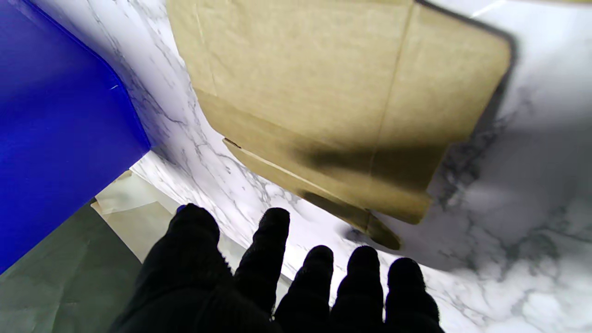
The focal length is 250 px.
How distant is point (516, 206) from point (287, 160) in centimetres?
10.4

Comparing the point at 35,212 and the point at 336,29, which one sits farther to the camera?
the point at 35,212

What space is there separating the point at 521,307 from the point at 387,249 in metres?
0.07

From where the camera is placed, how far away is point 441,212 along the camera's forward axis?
122 millimetres

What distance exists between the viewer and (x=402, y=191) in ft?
0.36

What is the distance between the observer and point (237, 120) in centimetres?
14.7

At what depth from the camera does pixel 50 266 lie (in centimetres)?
64.4

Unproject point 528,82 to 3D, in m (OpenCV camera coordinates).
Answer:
(0.067, -0.027, 0.070)

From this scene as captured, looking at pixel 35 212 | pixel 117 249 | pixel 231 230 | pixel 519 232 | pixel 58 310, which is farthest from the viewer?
pixel 117 249

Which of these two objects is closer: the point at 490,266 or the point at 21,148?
the point at 490,266

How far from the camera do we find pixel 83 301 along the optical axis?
587 mm

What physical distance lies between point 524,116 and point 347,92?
0.05m

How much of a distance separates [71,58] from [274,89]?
0.24 metres

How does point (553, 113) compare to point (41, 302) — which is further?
point (41, 302)

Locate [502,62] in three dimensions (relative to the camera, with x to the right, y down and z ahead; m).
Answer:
(0.056, -0.030, 0.066)

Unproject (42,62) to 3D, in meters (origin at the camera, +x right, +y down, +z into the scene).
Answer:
(-0.224, -0.103, 0.223)

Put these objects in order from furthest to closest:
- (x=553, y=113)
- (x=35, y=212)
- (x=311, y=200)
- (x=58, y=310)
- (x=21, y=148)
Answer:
(x=58, y=310)
(x=35, y=212)
(x=21, y=148)
(x=311, y=200)
(x=553, y=113)

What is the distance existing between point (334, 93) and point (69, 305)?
2.594 feet

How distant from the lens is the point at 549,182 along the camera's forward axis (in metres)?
0.08

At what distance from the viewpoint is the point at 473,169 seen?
98 mm

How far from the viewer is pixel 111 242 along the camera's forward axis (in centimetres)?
70.9

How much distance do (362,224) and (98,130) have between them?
0.918 ft

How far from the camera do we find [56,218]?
0.923ft
